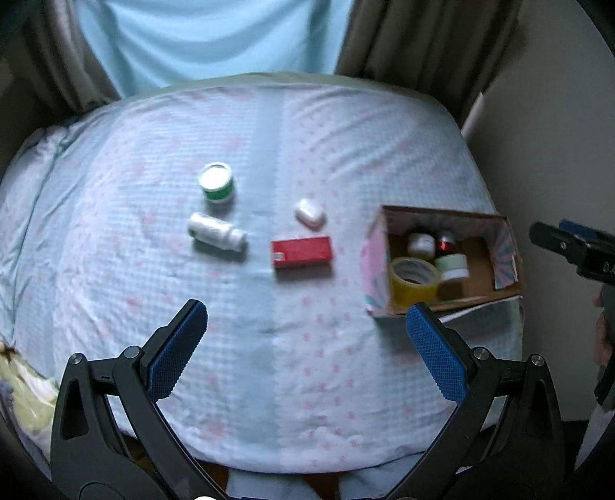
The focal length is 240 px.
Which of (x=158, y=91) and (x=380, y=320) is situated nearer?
(x=380, y=320)

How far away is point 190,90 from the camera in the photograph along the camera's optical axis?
61.7 cm

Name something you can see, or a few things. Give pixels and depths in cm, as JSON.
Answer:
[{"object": "bed", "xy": [292, 365], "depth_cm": 35.6}, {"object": "green-banded jar", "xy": [217, 182], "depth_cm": 43.5}, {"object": "white case", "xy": [310, 214], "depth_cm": 46.6}, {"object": "white bottle", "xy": [217, 232], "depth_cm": 40.5}, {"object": "red box", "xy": [301, 251], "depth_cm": 40.9}]

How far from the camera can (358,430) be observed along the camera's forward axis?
308 mm

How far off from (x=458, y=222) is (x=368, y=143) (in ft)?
1.01

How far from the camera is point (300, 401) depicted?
0.33 meters

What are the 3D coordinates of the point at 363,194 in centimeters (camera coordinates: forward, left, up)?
(50.5, -12.1, 10.6)

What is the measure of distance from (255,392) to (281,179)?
0.42 metres

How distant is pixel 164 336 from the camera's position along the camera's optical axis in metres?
0.08

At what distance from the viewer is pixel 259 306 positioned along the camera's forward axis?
15.55 inches

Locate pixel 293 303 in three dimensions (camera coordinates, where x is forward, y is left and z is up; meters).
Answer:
(0.402, 0.026, -0.106)

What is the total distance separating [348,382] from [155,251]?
0.45 metres

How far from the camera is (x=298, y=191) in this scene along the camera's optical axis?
1.628 feet

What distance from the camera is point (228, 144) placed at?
1.763ft

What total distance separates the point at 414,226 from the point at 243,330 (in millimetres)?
368

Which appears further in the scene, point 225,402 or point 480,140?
point 480,140

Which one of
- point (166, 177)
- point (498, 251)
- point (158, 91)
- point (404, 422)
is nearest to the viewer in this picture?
point (404, 422)

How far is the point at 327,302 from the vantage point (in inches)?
16.04
